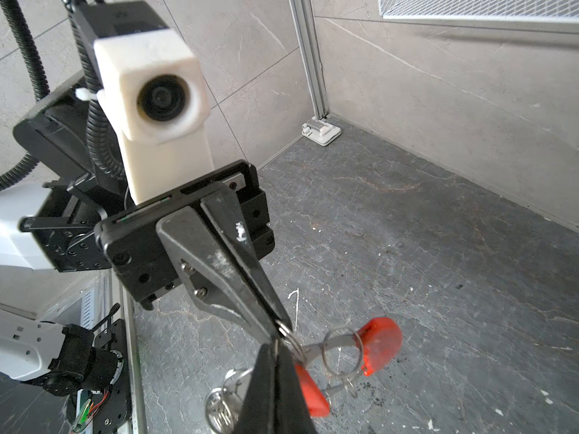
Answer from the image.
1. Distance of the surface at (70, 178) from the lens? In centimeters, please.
approximately 17.7 cm
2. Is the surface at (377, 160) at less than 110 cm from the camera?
yes
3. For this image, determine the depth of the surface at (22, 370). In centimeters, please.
approximately 32.1 cm
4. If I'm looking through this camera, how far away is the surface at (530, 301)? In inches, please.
approximately 13.6 in
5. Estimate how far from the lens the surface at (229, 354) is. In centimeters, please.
approximately 42.2 cm
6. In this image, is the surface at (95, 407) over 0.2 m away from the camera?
yes
